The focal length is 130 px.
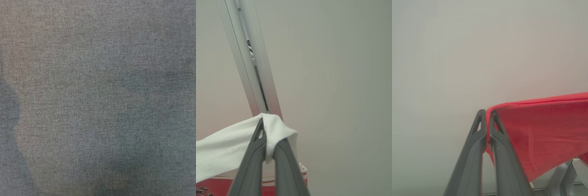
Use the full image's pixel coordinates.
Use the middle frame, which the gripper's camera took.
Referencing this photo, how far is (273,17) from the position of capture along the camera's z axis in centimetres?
28.7

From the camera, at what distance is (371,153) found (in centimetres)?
35.0

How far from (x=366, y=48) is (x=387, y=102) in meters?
0.12

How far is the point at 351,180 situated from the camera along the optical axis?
0.38 meters

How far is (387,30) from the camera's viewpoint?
282 millimetres

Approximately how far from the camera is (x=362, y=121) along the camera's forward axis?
0.33 metres

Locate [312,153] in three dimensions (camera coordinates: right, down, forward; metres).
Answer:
(0.050, 0.150, 0.363)

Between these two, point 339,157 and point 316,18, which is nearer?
point 316,18

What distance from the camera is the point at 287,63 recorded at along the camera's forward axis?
1.010ft

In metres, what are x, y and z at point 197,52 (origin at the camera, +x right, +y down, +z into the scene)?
(-0.214, -0.105, 0.275)

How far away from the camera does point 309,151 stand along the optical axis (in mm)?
362

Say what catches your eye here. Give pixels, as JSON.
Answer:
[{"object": "aluminium rail", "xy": [254, 68]}, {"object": "bunched white sleeve", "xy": [216, 155]}]

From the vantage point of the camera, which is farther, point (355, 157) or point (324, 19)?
point (355, 157)

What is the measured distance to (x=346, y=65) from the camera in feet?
0.99

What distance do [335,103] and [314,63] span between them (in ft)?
0.33

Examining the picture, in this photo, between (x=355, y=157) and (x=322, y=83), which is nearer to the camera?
(x=322, y=83)

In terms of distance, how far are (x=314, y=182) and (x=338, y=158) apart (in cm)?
10.9

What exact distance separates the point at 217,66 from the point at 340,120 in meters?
0.31
